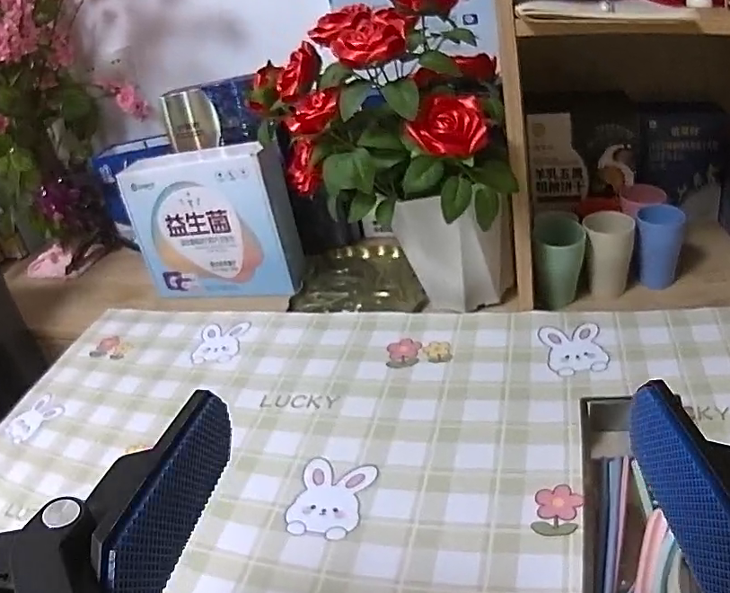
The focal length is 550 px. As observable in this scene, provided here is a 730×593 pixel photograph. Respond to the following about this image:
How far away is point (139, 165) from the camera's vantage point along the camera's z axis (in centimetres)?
84.5

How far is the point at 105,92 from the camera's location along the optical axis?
38.79 inches

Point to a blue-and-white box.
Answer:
(209,230)

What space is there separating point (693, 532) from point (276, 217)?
2.557ft

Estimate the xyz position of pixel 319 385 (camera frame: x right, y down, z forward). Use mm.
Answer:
(-53, 103, 634)

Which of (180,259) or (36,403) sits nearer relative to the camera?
(36,403)

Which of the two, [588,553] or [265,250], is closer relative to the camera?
[588,553]

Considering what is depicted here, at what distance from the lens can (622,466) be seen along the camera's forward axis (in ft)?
1.432

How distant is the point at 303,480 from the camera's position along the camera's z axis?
1.696 ft

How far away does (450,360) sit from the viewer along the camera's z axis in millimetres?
630

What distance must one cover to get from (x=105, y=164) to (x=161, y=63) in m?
0.246

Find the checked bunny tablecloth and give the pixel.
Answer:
[434, 553]

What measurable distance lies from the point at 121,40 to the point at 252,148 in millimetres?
542

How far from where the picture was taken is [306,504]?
0.490 metres

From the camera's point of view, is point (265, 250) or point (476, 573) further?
point (265, 250)

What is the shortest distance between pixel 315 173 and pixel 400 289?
0.256 m

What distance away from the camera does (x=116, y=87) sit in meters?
0.973

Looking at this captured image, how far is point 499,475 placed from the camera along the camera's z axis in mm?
476

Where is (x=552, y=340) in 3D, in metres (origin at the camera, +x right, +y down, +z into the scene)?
(0.219, 0.053, 0.626)
